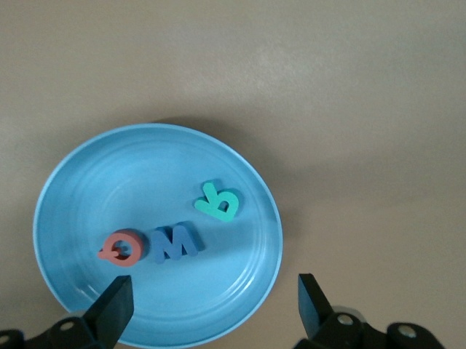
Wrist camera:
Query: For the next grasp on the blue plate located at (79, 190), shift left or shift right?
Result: Left.
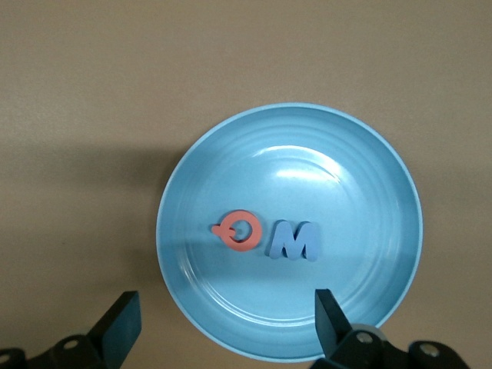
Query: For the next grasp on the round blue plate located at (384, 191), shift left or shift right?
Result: Right.
